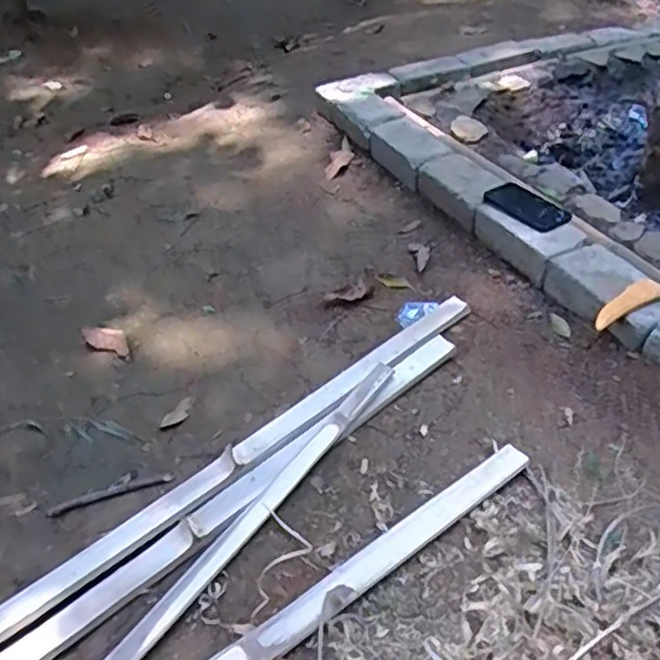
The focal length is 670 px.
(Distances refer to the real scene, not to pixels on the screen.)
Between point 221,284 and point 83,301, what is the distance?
0.857 feet

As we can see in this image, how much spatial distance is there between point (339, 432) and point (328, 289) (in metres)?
0.36

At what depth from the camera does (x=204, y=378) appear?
108.7cm

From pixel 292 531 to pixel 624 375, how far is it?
528 millimetres

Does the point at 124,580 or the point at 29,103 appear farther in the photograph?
the point at 29,103

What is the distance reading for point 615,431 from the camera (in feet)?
3.00

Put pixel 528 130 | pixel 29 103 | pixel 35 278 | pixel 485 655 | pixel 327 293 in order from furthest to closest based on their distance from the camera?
pixel 29 103 > pixel 528 130 > pixel 35 278 > pixel 327 293 > pixel 485 655

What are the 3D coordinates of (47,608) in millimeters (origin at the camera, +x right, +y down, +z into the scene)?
(-322, 318, 770)

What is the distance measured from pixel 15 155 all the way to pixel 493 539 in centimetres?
165.5

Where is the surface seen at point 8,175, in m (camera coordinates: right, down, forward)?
(-0.820, -0.392, 1.717)

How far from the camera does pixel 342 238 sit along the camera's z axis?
1372 mm

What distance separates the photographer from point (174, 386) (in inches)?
42.29

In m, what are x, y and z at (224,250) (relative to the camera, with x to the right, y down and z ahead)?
(-0.217, -0.165, 1.394)

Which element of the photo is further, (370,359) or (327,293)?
(327,293)

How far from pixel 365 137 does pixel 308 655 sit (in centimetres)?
121.1

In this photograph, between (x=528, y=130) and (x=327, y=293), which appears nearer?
(x=327, y=293)

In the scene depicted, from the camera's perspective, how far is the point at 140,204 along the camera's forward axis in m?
1.58

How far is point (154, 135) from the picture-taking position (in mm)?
1907

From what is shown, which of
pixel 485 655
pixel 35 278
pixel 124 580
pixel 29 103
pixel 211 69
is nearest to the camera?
pixel 485 655

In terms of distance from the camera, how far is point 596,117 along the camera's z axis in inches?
70.75

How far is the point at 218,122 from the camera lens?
192.1 centimetres

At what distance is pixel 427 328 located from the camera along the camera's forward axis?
1.11 meters

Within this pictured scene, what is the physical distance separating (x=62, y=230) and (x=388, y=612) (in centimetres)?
112.1
